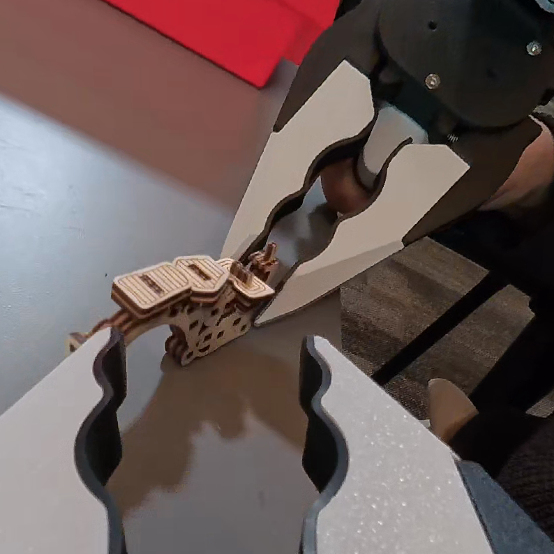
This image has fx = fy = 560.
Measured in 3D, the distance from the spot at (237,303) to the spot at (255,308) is 1.2 cm.
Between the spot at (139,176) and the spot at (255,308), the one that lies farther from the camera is the spot at (139,176).
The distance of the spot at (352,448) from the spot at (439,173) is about 16.9 cm.
